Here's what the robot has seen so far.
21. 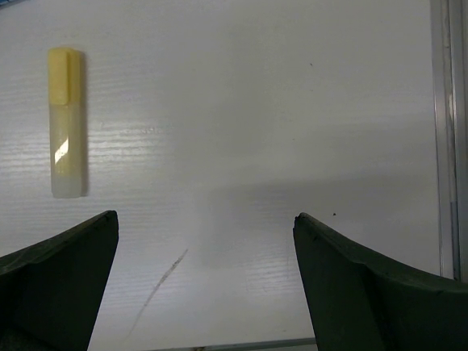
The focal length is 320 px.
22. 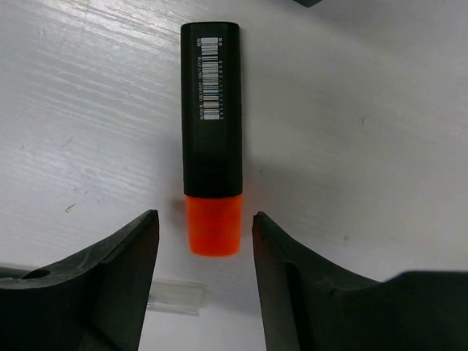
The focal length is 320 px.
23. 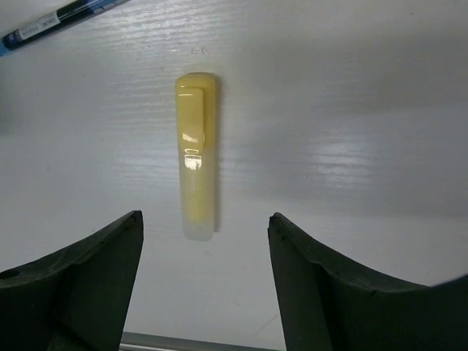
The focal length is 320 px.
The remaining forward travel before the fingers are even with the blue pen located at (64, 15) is 102 mm.
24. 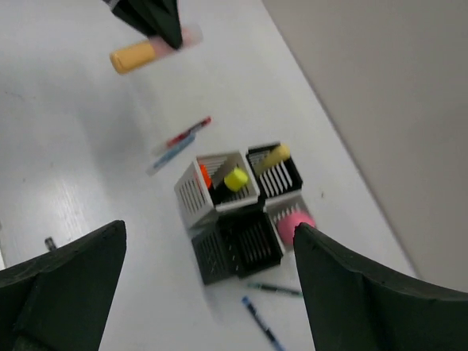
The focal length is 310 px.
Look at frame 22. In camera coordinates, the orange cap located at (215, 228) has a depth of 144 mm.
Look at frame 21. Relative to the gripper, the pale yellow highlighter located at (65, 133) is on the left.
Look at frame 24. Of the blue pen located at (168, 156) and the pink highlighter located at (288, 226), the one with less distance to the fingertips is the pink highlighter.
